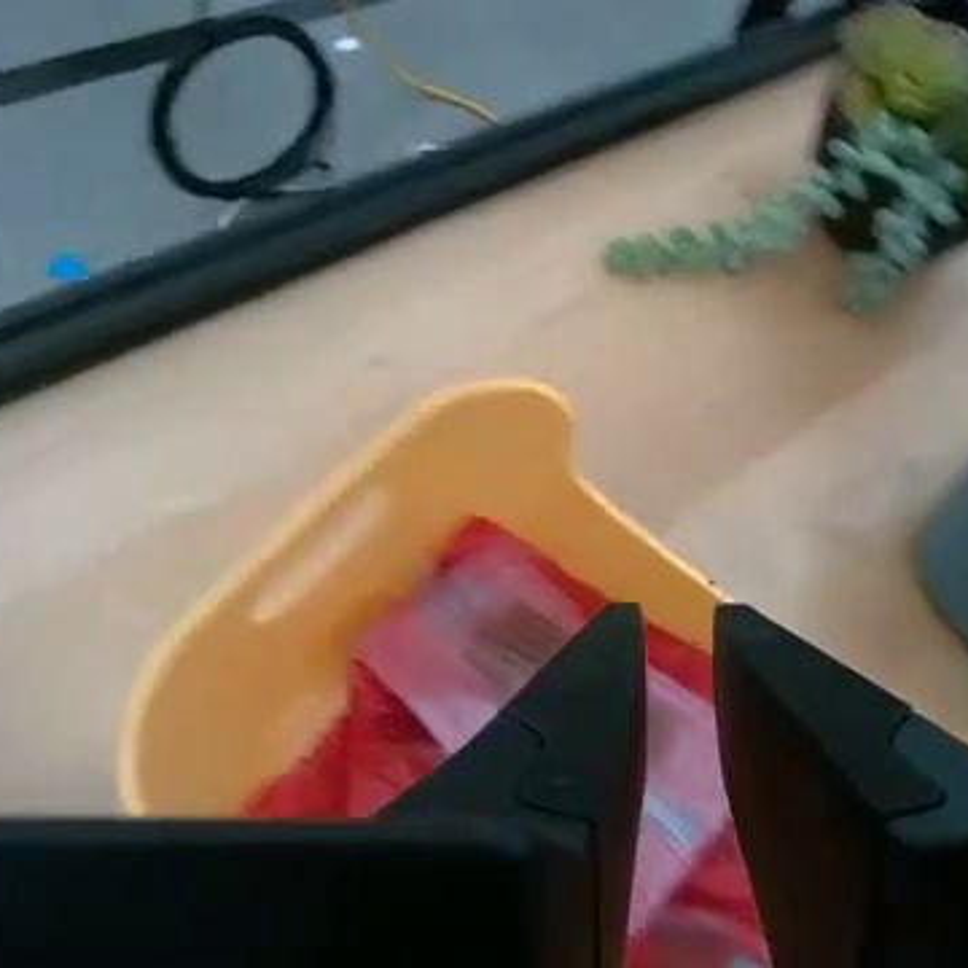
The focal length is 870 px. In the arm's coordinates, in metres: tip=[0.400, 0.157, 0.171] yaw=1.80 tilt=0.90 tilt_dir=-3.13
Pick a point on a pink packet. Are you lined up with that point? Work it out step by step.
Pink packet: pixel (463, 643)
Where the gripper would land if lowered straight down: (499, 842)
Error right in the picture: about -0.018 m
Error up in the picture: about 0.051 m
Picture right, in the arm's axes = (cos(yaw), sin(yaw)) = (cos(1.80), sin(1.80)) = (-0.227, 0.974)
Picture up, in the arm's axes = (-sin(yaw), cos(yaw)) = (-0.974, -0.227)
Move = error right * picture right + error up * picture up = -0.018 * (-0.227, 0.974) + 0.051 * (-0.974, -0.227) = (-0.046, -0.029) m
Goal = tip + move = (0.400, 0.157) + (-0.046, -0.029) = (0.354, 0.128) m
Length of the move = sqrt((-0.046)^2 + (-0.029)^2) = 0.054 m
Lined up (within 0.02 m)? 0.054 >= 0.02, so no
